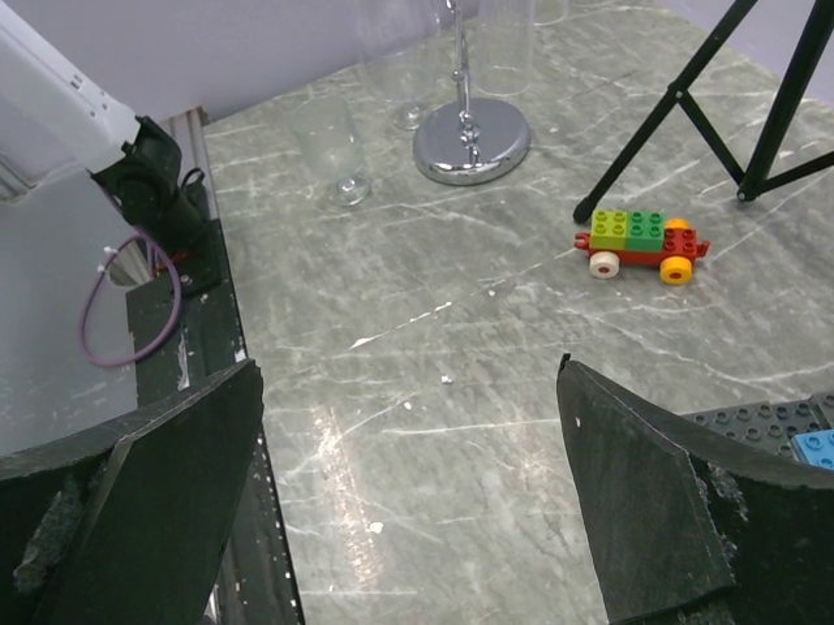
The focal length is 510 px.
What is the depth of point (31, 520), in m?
0.064
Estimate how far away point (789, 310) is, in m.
0.449
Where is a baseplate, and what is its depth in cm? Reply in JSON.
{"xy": [765, 426], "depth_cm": 38.1}
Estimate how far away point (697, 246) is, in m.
0.477
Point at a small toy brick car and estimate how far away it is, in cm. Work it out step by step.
Location: (647, 240)
Endpoints: (575, 240), (707, 252)
Size in pixels = √((707 - 575)² + (252 - 240)²) = 133 px
Real size ≈ 12.1 cm
Depth = focal length × real size / size in pixels = 510 × 12.1 / 133 = 46.4 cm
